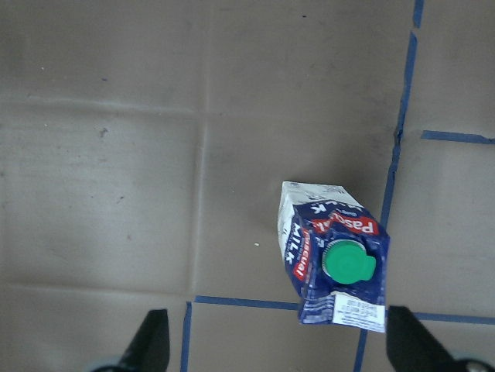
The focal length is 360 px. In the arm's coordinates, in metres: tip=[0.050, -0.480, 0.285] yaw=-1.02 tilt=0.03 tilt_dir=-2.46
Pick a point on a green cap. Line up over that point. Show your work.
Green cap: pixel (346, 263)
Spot straight below the gripper: (259, 202)
Gap right in the image ~ 0.057 m
Gap up in the image ~ -0.012 m
Image right, in the arm's axes = (cos(yaw), sin(yaw)) = (cos(-1.02), sin(-1.02)) = (0.523, -0.852)
Image up, in the arm's axes = (-sin(yaw), cos(yaw)) = (0.852, 0.523)
Move = gap right * image right + gap up * image up = 0.057 * (0.523, -0.852) + (-0.012) * (0.852, 0.523) = (0.020, -0.055) m
Target = tip + move = (0.050, -0.480) + (0.020, -0.055) = (0.070, -0.535) m
Length of the move = sqrt(0.020**2 + (-0.055)**2) = 0.059 m
Already lined up (within 0.02 m)? 0.059 >= 0.02, so no
